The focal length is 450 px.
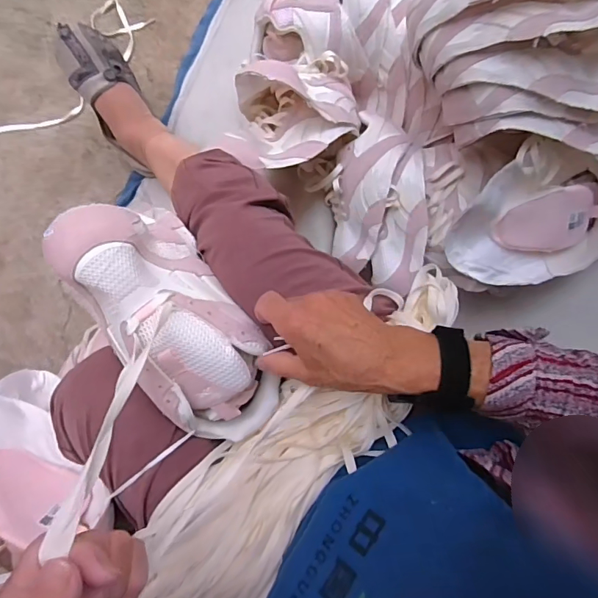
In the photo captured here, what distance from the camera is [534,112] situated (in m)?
0.51

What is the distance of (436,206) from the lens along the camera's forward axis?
625mm

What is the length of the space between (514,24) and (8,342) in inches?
34.81

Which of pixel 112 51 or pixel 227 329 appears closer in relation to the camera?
pixel 227 329

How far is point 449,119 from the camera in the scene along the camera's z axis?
1.842ft

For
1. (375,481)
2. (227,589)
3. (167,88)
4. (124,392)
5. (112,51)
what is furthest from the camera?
(167,88)

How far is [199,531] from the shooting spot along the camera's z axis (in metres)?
0.40

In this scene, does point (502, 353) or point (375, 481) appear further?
point (375, 481)

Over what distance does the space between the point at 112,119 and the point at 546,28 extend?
56.6cm

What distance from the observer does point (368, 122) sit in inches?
25.40

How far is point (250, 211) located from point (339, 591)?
0.32 meters

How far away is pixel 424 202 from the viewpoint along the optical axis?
61.3 centimetres

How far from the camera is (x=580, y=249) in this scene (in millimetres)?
596

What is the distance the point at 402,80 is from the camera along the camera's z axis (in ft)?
2.16

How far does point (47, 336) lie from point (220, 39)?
0.59 metres

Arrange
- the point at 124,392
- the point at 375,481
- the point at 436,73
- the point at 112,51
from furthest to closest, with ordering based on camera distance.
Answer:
1. the point at 112,51
2. the point at 436,73
3. the point at 375,481
4. the point at 124,392

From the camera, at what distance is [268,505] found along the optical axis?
0.41 m

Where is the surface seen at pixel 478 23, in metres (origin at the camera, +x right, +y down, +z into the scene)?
(0.193, -0.295, 0.482)

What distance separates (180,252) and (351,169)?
31.0cm

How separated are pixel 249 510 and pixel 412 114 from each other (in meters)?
0.58

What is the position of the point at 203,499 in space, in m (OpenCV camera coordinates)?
(-0.087, 0.184, 0.411)

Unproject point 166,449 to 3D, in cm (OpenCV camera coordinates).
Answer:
(-12.1, 13.8, 41.2)

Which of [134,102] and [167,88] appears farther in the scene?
[167,88]
